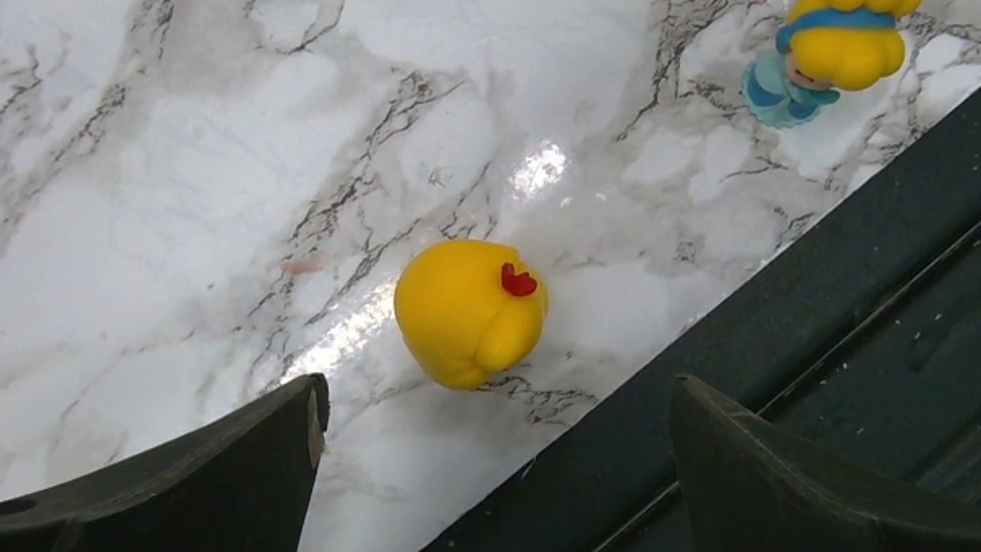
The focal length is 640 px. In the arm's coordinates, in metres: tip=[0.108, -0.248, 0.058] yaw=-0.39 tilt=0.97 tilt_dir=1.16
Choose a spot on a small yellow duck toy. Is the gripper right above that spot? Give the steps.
Small yellow duck toy: pixel (473, 305)
Where the gripper would land: (497, 388)
Gap right in the image ~ -0.005 m
Gap up in the image ~ 0.021 m
Image right, in the arm's axes = (cos(yaw), sin(yaw)) = (cos(-0.39), sin(-0.39)) = (0.925, -0.380)
Image up, in the arm's axes = (-sin(yaw), cos(yaw)) = (0.380, 0.925)
Move = gap right * image right + gap up * image up = -0.005 * (0.925, -0.380) + 0.021 * (0.380, 0.925) = (0.003, 0.021) m
Target = tip + move = (0.108, -0.248) + (0.003, 0.021) = (0.111, -0.227) m
Length of the move = sqrt(0.003**2 + 0.021**2) = 0.021 m
Lined up (within 0.02 m)? 0.021 >= 0.02, so no
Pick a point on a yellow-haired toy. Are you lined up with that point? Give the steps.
Yellow-haired toy: pixel (839, 42)
Where the gripper would land: (497, 388)
Gap right in the image ~ 0.087 m
Gap up in the image ~ 0.086 m
Image right, in the arm's axes = (cos(yaw), sin(yaw)) = (cos(-0.39), sin(-0.39)) = (0.925, -0.380)
Image up, in the arm's axes = (-sin(yaw), cos(yaw)) = (0.380, 0.925)
Move = gap right * image right + gap up * image up = 0.087 * (0.925, -0.380) + 0.086 * (0.380, 0.925) = (0.113, 0.046) m
Target = tip + move = (0.108, -0.248) + (0.113, 0.046) = (0.221, -0.202) m
Length of the move = sqrt(0.113**2 + 0.046**2) = 0.122 m
Lined up (within 0.02 m)? 0.122 >= 0.02, so no
